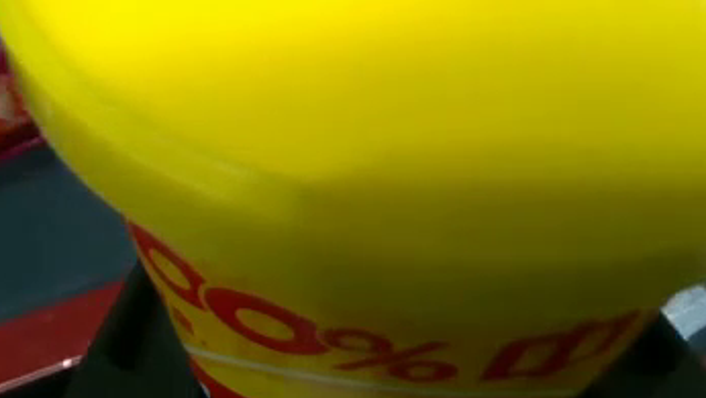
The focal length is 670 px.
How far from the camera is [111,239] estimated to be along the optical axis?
417mm

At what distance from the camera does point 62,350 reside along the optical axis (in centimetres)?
38.8

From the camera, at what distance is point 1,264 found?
0.420m

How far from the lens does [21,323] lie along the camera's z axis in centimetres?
38.2
